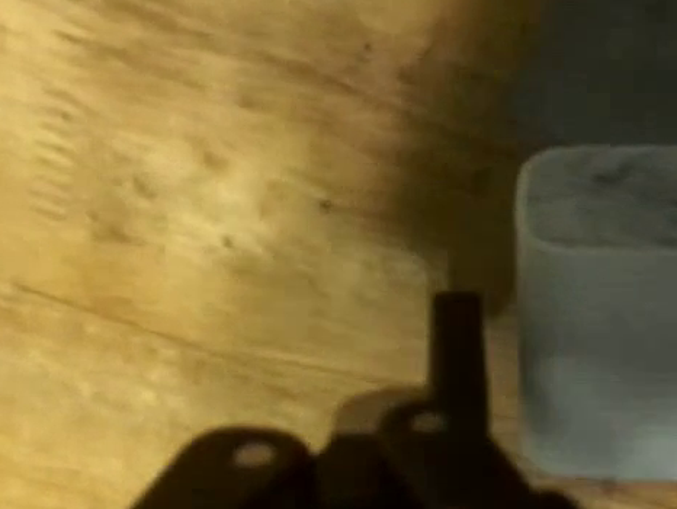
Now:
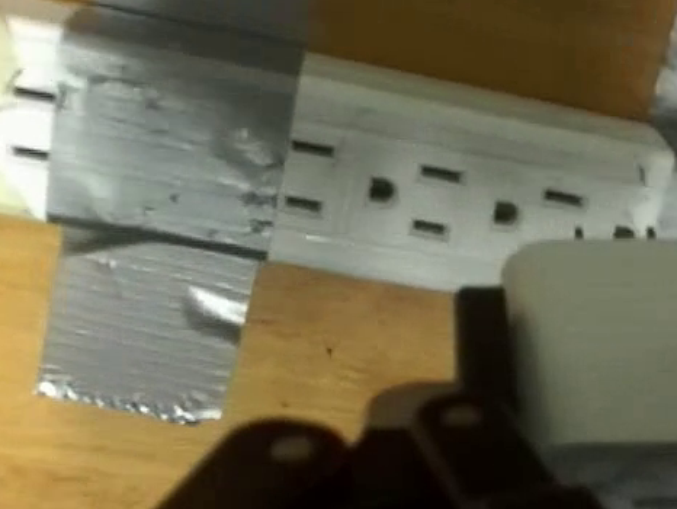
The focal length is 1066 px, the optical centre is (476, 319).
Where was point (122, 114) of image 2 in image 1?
out of view
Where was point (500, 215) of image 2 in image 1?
out of view
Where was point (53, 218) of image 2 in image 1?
out of view
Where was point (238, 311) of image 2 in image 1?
out of view
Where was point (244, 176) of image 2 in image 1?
out of view
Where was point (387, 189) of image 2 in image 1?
out of view
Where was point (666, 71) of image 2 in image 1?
out of view
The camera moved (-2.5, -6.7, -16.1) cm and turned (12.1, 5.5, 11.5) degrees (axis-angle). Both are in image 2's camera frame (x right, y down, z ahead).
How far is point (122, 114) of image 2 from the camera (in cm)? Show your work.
Same point in image 1: out of view, so can't triangulate
Estimated depth: about 22.2 cm
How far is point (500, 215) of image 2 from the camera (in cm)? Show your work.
Same point in image 1: out of view, so can't triangulate
Estimated depth: about 24.4 cm
